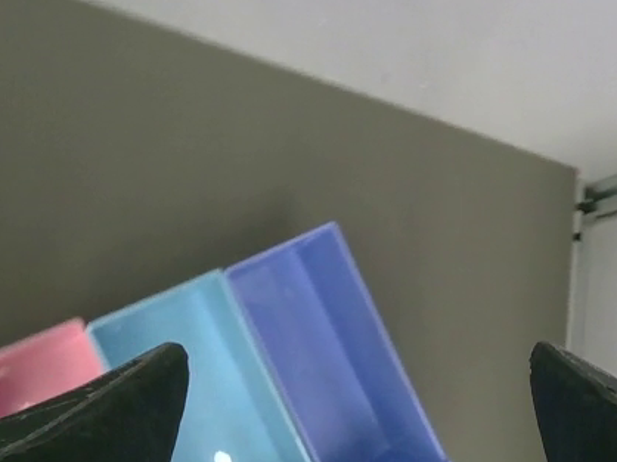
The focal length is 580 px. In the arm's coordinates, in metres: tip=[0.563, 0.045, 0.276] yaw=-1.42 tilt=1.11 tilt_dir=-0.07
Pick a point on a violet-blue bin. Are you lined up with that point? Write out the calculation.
Violet-blue bin: at (335, 380)
Going straight down, the gripper lands at: (208, 376)
Error right in the image ≈ 0.088 m
Error up in the image ≈ -0.001 m
Image right, in the arm's axes = (cos(yaw), sin(yaw)) = (cos(-1.42), sin(-1.42)) = (0.150, -0.989)
Image up, in the arm's axes = (-sin(yaw), cos(yaw)) = (0.989, 0.150)
Move = error right × image right + error up × image up = 0.088 × (0.150, -0.989) + (-0.001) × (0.989, 0.150) = (0.012, -0.087) m
Goal = tip + move = (0.563, 0.045) + (0.012, -0.087) = (0.575, -0.042) m
Distance to move = √(0.012² + (-0.087)²) = 0.088 m
Lined up (within 0.02 m)? 0.088 ≥ 0.02, so no
